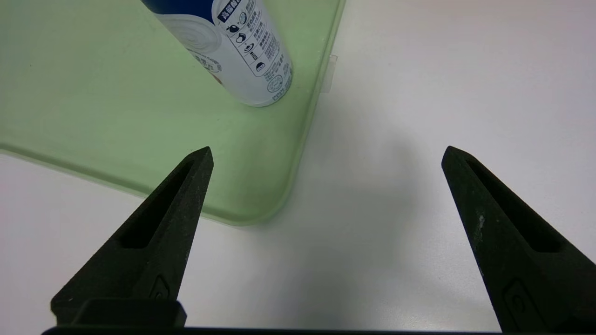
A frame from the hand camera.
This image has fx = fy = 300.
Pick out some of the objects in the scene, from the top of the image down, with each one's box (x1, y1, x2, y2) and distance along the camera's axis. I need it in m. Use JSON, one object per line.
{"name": "green plastic tray", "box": [0, 0, 344, 225], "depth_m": 0.264}
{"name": "white and blue can", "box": [142, 0, 292, 107], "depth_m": 0.152}

